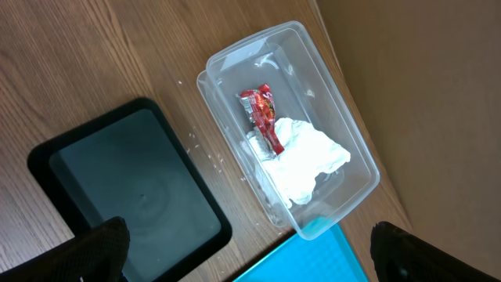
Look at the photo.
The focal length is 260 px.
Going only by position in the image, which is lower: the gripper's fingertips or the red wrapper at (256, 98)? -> the gripper's fingertips
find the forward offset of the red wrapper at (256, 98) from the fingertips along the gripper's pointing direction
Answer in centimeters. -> 38.2
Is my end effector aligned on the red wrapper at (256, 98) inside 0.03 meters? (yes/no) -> no
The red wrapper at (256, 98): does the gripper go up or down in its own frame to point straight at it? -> down
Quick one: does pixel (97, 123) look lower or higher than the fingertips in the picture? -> higher
